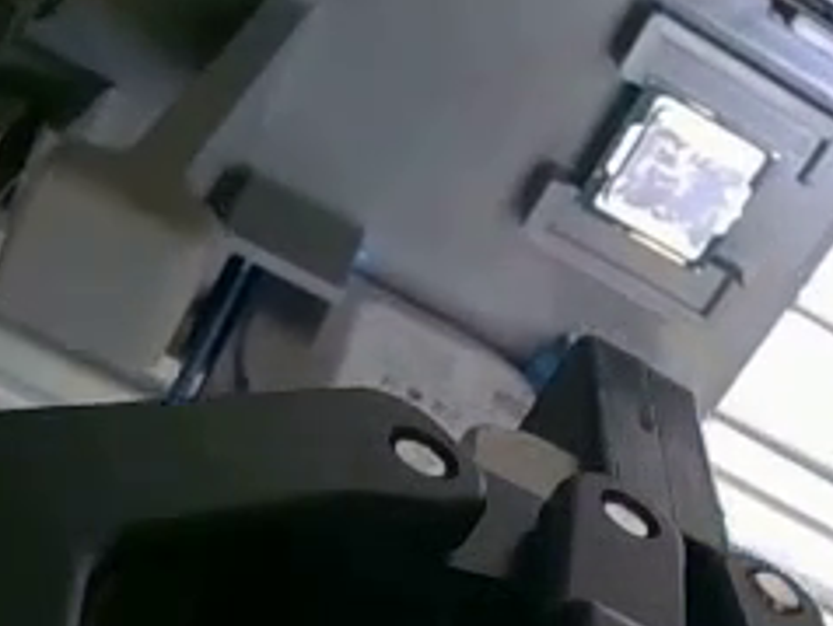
What does the square silver processor chip measure across (cm)? Answer in JSON.
Answer: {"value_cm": 3.6}
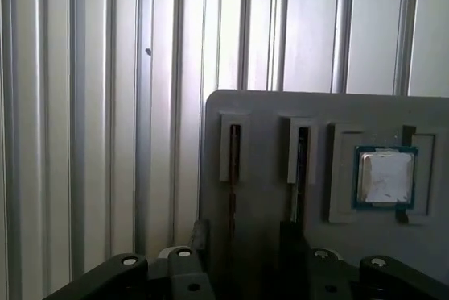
What does the square silver processor measure across (cm)? Answer in JSON.
Answer: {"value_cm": 3.2}
